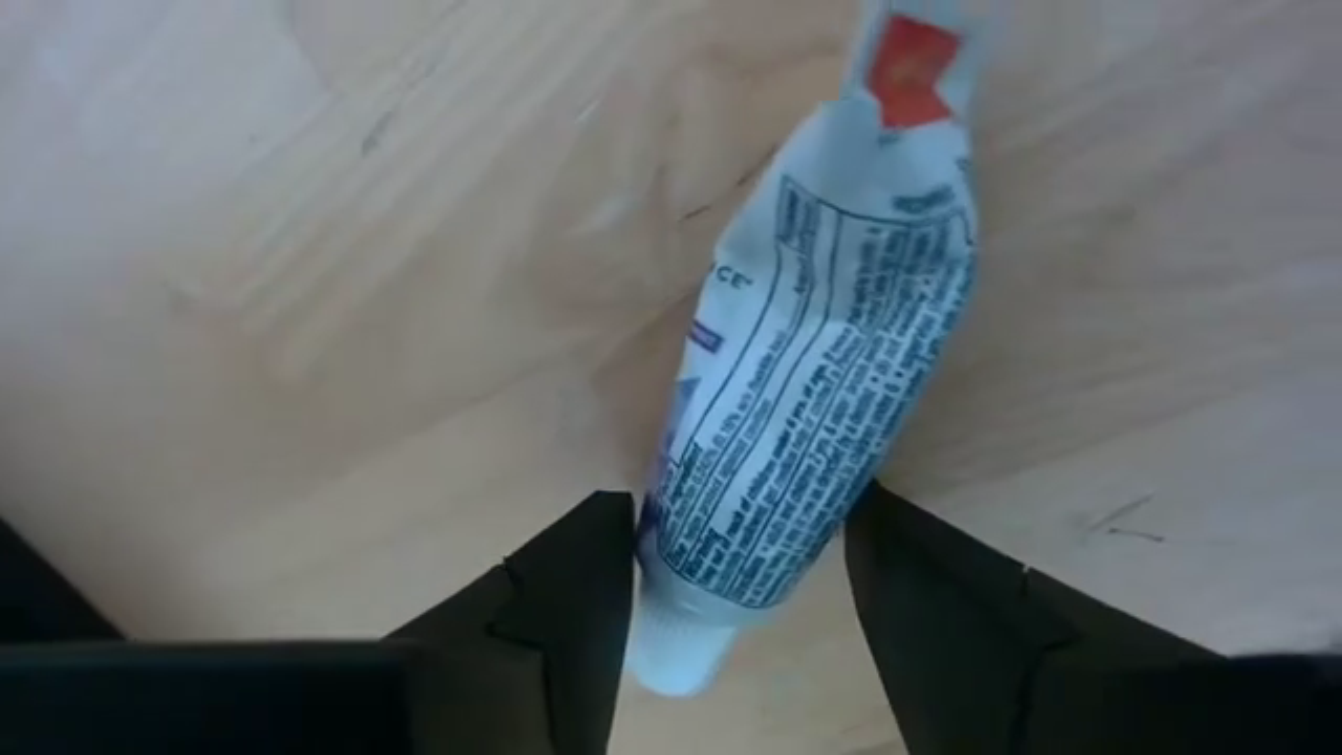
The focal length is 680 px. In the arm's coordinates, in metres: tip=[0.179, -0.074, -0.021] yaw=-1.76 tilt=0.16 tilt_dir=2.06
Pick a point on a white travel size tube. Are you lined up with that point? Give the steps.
White travel size tube: pixel (808, 357)
Going straight down, the gripper lands at: (739, 502)
Offset right in the image ≈ 0.008 m
Offset up in the image ≈ 0.035 m
Image right, in the arm's axes = (cos(yaw), sin(yaw)) = (cos(-1.76), sin(-1.76)) = (-0.188, -0.982)
Image up, in the arm's axes = (-sin(yaw), cos(yaw)) = (0.982, -0.188)
Move = offset right * image right + offset up * image up = 0.008 * (-0.188, -0.982) + 0.035 * (0.982, -0.188) = (0.033, -0.014) m
New position = tip + move = (0.179, -0.074) + (0.033, -0.014) = (0.212, -0.088) m
Length of the move = sqrt(0.033^2 + (-0.014)^2) = 0.036 m
Lined up (within 0.02 m)? 0.036 >= 0.02, so no
